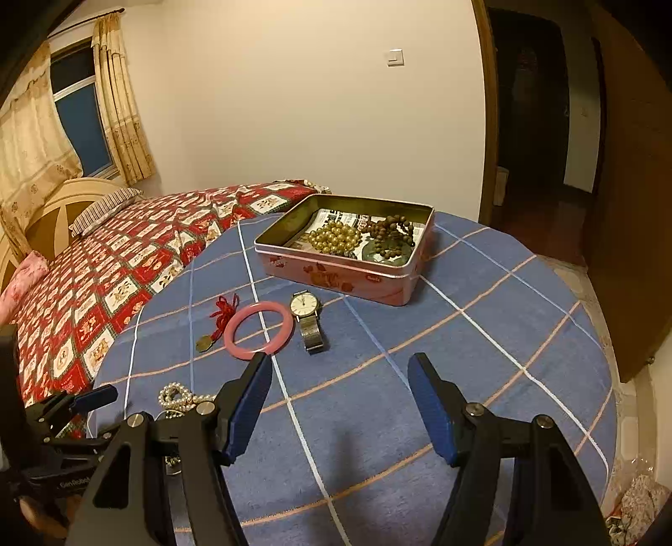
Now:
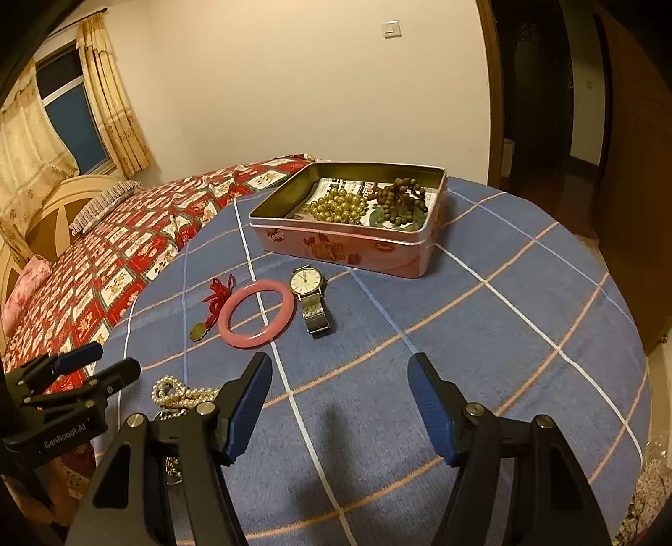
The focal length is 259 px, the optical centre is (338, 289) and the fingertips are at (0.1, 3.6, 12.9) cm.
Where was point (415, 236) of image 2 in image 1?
[400, 270]
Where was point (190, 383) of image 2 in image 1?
[196, 390]
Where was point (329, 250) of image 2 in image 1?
[326, 278]
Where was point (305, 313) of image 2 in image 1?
[303, 332]
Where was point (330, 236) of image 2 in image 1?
[326, 266]
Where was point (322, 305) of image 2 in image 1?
[318, 326]
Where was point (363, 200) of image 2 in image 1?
[358, 233]
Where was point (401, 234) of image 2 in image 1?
[388, 269]
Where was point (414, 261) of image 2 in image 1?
[399, 291]
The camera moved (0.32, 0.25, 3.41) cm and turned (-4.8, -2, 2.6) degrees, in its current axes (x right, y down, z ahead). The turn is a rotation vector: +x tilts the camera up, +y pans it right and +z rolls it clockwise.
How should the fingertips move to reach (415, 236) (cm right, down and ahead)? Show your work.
In image 1: (400, 270)
Lens distortion: small
With the camera's turn undone = (400, 270) rotated by (4.8, 2, -2.6) degrees = (409, 245)
Shift in y = 245 - 236 = 9 px, too small to triangulate
Depth by eye ≈ 19.4 cm
Right of the camera ≈ 6.0 cm
Down from the camera ≈ -4.2 cm
From the fingertips = (right, down, depth) - fingertips = (6.0, -4.2, 19.4) - (0.1, 3.6, 12.9) = (5.9, -7.8, 6.5) cm
Between the fingers? no
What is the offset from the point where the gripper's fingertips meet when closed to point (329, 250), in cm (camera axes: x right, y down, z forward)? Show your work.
In image 1: (326, 278)
Lens distortion: small
With the camera's turn undone = (326, 278) rotated by (4.8, 2, -2.6) degrees = (334, 257)
Shift in y = 257 - 250 = 7 px, too small to triangulate
Depth by eye ≈ 24.8 cm
Right of the camera = (x - centre x) × depth / focal length = (329 - 338) × 24.8 / 259 = -0.9 cm
Down from the camera = (y - centre y) × depth / focal length = (250 - 289) × 24.8 / 259 = -3.7 cm
From the fingertips = (right, down, depth) - fingertips = (-0.9, -3.7, 24.8) - (0.1, 3.6, 12.9) = (-1.0, -7.3, 11.9) cm
Between the fingers? no
